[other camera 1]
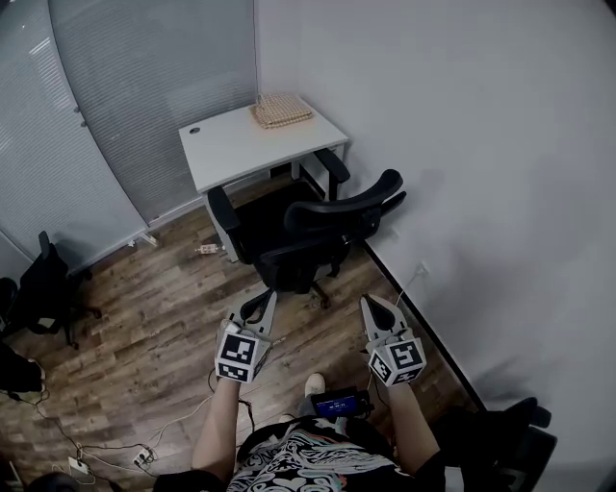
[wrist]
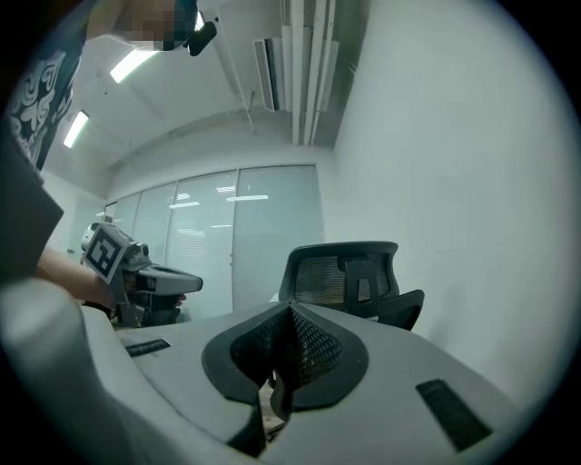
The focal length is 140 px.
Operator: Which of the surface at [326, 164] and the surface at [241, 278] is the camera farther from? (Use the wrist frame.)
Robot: The surface at [326, 164]
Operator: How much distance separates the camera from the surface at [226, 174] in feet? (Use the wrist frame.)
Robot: 5.7 ft
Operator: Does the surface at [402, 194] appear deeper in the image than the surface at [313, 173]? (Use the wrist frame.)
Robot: No
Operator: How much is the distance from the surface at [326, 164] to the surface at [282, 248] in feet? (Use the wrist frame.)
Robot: 4.1 ft
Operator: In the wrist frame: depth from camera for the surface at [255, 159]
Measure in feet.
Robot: 5.8 ft
